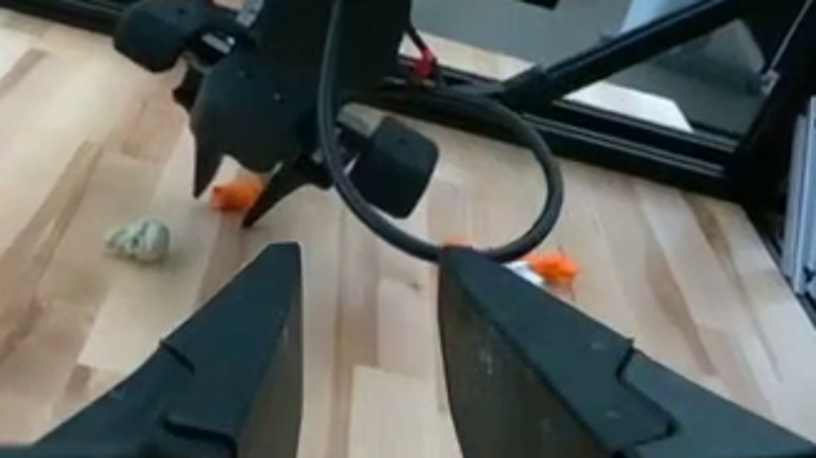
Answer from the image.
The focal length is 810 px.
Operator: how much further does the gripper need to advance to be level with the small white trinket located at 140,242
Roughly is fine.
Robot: 12 in
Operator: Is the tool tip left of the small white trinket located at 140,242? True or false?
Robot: false
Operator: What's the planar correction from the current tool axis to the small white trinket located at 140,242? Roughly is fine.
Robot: left: 4 in and down: 6 in
